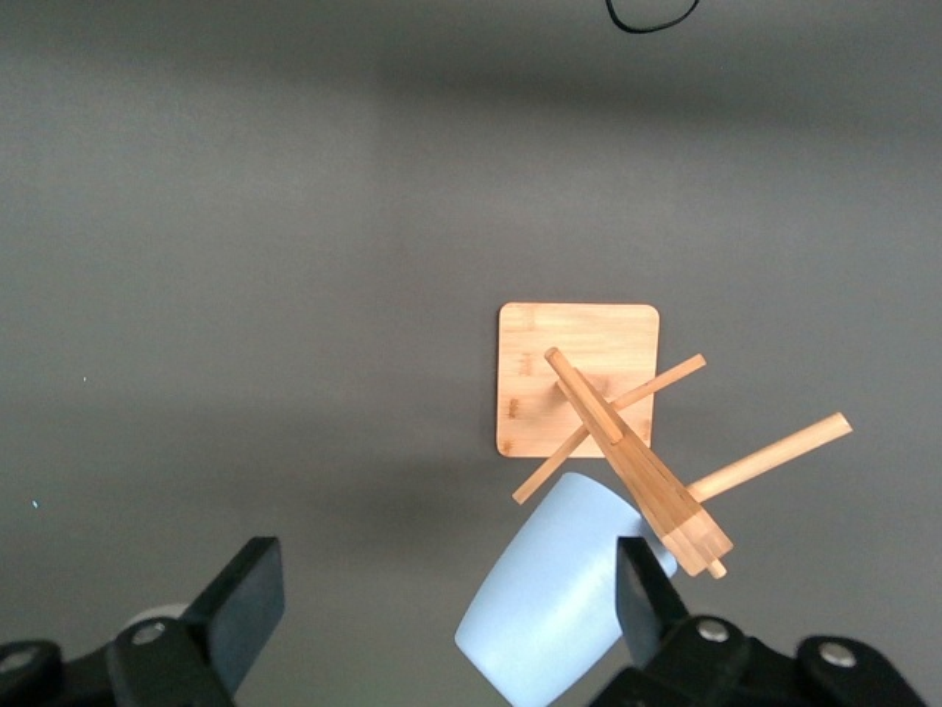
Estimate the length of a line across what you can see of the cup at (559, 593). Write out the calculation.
Real size ~ 10.8 cm
Edges: (487, 678), (633, 508)
Size in the image = sqrt((633 - 487)**2 + (678 - 508)**2) = 224 px
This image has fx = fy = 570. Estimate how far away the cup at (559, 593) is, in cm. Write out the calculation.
Depth = focal length * real size / size in the image = 570 * 10.8 / 224 = 27.5 cm
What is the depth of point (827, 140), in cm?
56.0
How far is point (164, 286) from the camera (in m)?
0.571
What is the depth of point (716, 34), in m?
0.542
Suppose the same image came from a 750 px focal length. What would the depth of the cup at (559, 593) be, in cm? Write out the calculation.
Depth = focal length * real size / size in the image = 750 * 10.8 / 224 = 36.2 cm
